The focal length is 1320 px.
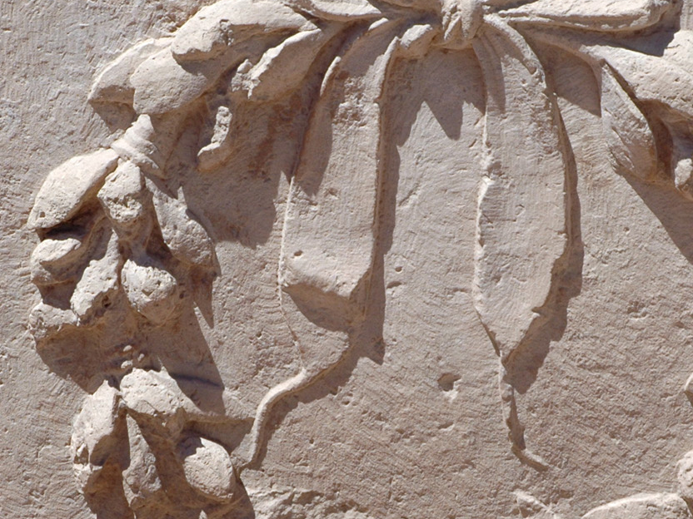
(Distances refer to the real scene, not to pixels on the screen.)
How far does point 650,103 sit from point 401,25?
341 millimetres

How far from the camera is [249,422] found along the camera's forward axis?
1.94m

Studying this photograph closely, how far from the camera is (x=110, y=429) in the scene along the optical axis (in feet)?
6.27

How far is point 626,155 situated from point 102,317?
0.76m

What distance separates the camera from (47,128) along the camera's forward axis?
1.85 metres

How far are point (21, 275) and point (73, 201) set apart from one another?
16 cm

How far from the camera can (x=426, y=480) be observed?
1923 mm

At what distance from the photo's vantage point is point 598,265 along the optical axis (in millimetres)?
1798

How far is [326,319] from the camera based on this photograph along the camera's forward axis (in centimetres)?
187

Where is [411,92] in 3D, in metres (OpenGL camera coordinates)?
(0.09, 0.23, -1.78)

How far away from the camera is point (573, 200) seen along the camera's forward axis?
1.78 meters

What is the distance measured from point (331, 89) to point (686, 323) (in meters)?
0.58

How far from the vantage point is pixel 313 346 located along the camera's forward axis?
188cm

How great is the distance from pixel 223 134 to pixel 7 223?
349 millimetres

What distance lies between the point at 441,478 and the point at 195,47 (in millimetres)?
706

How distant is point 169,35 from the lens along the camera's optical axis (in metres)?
1.78

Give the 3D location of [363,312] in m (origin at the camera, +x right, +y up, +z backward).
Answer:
(0.02, -0.07, -1.86)

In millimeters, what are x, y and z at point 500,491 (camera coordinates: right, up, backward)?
(223, -338, -1914)
